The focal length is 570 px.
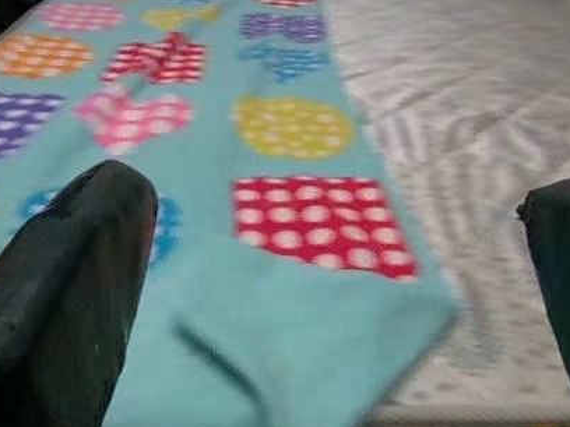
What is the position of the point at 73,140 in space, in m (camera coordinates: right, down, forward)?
(-0.206, -0.072, 0.551)

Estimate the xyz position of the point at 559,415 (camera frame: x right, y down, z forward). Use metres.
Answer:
(0.163, 0.119, 0.342)

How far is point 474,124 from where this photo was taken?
2.162ft

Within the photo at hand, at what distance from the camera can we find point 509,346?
0.386 m

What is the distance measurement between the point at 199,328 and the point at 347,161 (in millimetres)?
266

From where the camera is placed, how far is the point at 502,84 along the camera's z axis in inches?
30.19

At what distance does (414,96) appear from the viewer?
71.6 centimetres

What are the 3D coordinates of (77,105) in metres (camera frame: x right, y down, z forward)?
(-0.223, -0.117, 0.607)

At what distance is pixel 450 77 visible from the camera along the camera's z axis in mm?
779

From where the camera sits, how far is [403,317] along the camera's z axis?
1.255 ft

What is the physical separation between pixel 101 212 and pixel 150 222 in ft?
0.070

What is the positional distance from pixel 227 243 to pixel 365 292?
0.113m

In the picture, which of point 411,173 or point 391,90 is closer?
point 411,173

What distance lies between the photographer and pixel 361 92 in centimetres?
71.2

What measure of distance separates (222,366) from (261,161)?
0.252 m

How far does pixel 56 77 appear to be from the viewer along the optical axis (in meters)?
0.673

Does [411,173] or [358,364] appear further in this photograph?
[411,173]

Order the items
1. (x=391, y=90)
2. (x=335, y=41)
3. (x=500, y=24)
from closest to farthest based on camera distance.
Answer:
(x=391, y=90)
(x=335, y=41)
(x=500, y=24)

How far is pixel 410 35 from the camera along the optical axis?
0.920 meters

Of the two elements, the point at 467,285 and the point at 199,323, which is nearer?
the point at 199,323

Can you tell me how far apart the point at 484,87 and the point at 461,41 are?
188 millimetres

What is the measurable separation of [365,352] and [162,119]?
1.182 feet

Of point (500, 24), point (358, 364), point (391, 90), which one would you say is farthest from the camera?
point (500, 24)
